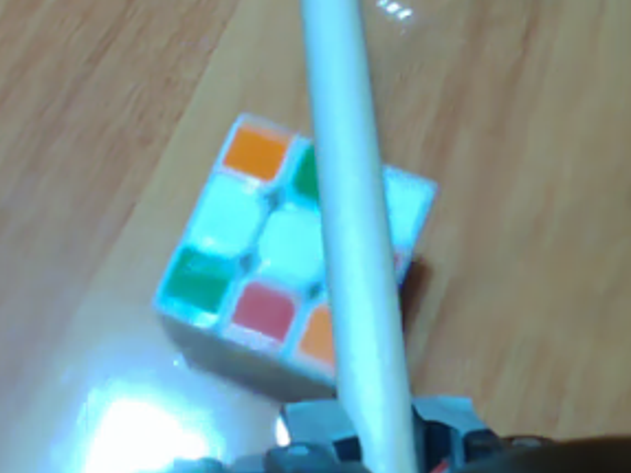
1. Where along the depth axis is point <71, 95>, counting from the camera?
Options: 32.0 centimeters | 62.9 centimeters | 123.6 centimeters | 16.3 centimeters
32.0 centimeters
2. Check whether point <16, 159> lies at a greater depth than point <192, 251>.
Options: No | Yes
Yes
3. Looking at this photo, what's the depth of point <159, 432>?
Options: 29.0 centimeters | 19.9 centimeters | 42.4 centimeters
29.0 centimeters
4. Give the 3D distance separating point <269, 119> and point <159, 432>.
Options: 10.4 centimeters | 20.8 centimeters
10.4 centimeters
